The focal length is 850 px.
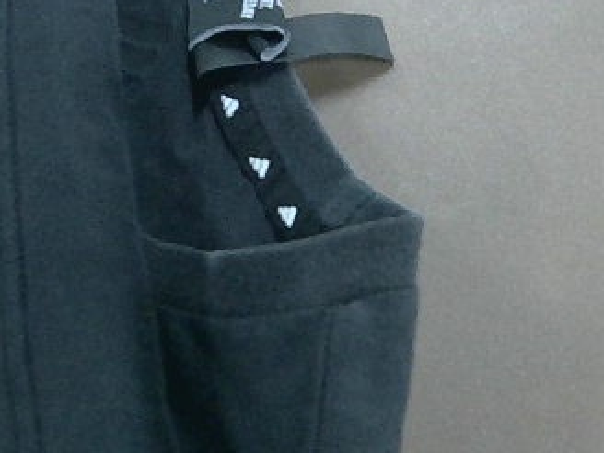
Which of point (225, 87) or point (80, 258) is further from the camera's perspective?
point (225, 87)

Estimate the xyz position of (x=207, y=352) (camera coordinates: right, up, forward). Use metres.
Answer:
(-0.022, -0.029, 0.198)

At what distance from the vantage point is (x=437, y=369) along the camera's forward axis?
205 millimetres

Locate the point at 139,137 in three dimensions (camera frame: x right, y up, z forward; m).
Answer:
(-0.043, 0.024, 0.223)

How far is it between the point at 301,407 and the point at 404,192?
64mm

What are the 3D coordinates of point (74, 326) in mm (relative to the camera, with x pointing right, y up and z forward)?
(-50, -22, 186)

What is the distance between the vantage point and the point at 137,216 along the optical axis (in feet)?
0.666

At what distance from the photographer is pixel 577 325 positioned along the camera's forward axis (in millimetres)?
208

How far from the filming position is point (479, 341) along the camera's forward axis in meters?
0.207

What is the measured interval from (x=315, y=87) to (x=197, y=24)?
37 mm

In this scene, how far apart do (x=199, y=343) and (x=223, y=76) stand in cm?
7.2

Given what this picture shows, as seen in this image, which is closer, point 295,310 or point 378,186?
point 295,310

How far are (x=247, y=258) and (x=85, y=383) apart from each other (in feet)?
0.150

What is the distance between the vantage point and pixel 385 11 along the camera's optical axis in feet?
0.792

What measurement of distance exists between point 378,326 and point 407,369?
0.44 inches

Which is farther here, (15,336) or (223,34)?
(223,34)

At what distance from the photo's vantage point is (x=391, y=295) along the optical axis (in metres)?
0.196

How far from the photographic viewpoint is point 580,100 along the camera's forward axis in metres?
0.229

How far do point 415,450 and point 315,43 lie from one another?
4.23 inches

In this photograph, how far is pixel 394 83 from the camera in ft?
0.764

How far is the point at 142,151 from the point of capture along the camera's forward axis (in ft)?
0.729
